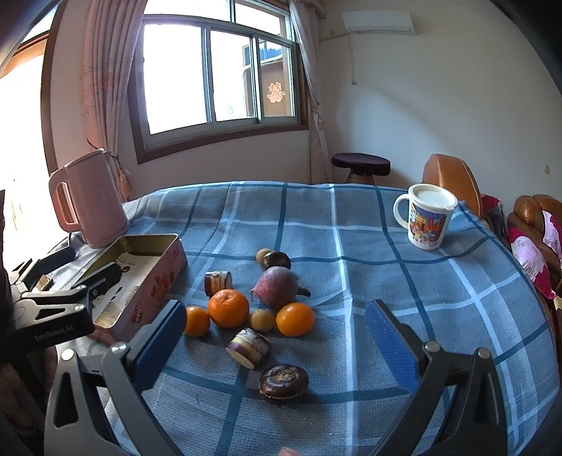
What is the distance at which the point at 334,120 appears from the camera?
89.64 inches

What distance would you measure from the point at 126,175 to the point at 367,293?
1186mm

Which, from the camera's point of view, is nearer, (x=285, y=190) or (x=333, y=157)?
(x=285, y=190)

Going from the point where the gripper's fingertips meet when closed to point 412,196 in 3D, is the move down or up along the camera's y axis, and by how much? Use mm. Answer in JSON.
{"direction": "up", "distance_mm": 112}

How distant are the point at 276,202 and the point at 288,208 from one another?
30 millimetres

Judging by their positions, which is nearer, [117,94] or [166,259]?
[166,259]

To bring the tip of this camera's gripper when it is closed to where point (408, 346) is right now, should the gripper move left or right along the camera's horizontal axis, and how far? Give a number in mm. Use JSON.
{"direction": "right", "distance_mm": 53}

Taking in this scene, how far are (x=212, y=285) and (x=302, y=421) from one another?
0.621 feet

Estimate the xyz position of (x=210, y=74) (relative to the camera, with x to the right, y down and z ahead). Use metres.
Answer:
(-0.474, -1.243, 1.201)

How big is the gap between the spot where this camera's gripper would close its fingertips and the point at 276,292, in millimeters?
102

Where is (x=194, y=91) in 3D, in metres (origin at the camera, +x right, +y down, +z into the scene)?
(-0.584, -1.086, 1.217)

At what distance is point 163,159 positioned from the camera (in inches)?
45.21

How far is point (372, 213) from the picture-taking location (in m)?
0.41

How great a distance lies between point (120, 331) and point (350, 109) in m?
2.74

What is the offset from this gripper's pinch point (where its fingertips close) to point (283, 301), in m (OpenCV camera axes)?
(0.009, 0.031, 0.102)

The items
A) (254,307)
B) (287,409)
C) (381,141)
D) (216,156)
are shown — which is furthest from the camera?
(381,141)

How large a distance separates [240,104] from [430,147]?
2000 millimetres

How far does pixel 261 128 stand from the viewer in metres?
1.71

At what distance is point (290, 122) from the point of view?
2077 mm

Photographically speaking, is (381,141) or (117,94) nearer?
(117,94)

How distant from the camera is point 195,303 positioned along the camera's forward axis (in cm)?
26.3

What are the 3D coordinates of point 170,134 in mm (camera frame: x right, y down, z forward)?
(-683, -701, 1178)

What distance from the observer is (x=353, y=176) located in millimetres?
1999

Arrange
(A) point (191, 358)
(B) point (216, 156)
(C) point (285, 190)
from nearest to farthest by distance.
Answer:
(A) point (191, 358)
(C) point (285, 190)
(B) point (216, 156)

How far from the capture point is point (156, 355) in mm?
73

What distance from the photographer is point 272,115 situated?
198.9cm

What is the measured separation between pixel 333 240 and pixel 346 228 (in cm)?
5.4
